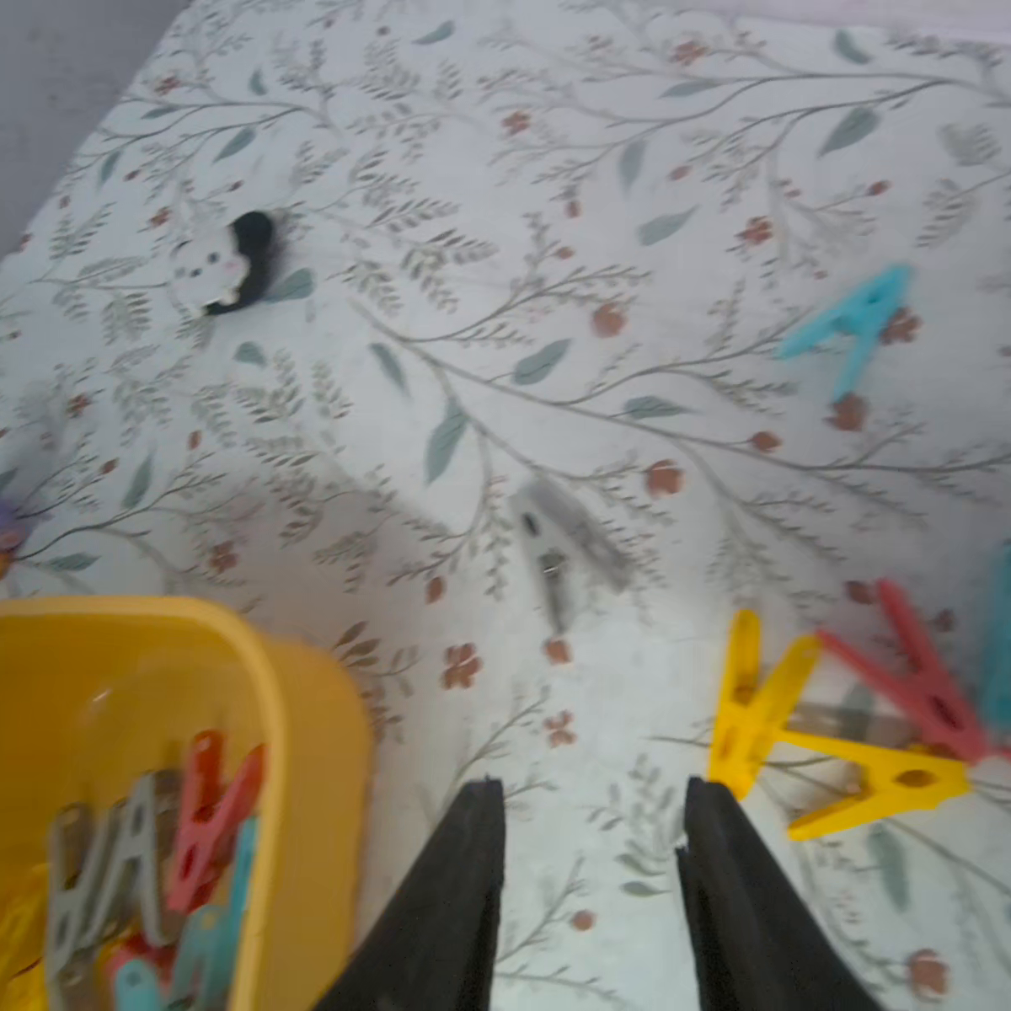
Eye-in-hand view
### The panda toy doesn't move, so does the yellow clothespin near (910, 781) have to travel farther from the camera or closer to the camera to get to it? Format: JSON
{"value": "farther"}

### The yellow clothespin near (910, 781) stays where it is. Does the panda toy need to be moved left or right to reach it? Format: JSON
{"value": "right"}

### in the picture, is the panda toy down or up relative to the yellow clothespin near (910, 781)? Format: JSON
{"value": "up"}

### Is the panda toy less than 0.89 inches in width? Format: JSON
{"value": false}

### In the wrist camera's frame, what's the left/right, up/down and forward/back translation from the grey clothespin near (561, 535) to the panda toy near (224, 258)? (Unit: inches) Use signs: + is right and up and forward. Format: JSON
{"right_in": -6.7, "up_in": 4.9, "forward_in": 2.1}

